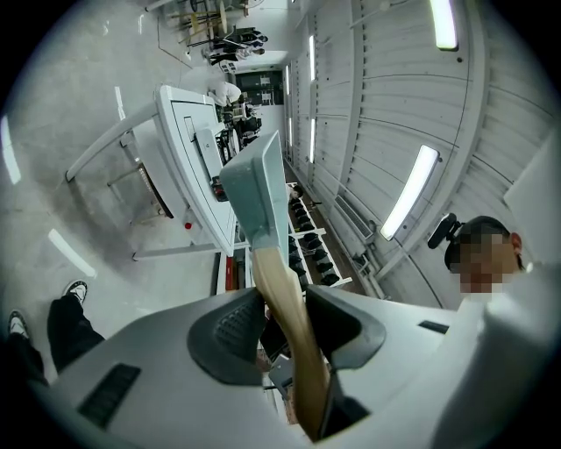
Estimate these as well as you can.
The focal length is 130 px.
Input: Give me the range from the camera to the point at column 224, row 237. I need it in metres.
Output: I'd estimate 0.674 metres.
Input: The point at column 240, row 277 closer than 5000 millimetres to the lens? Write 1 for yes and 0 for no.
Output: 1
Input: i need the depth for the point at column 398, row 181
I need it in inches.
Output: 61.1 inches.
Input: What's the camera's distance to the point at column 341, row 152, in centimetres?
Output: About 279.3 centimetres.
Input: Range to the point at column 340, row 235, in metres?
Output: Its depth is about 2.905 metres.
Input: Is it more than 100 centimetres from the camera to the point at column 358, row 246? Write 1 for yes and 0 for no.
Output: 1
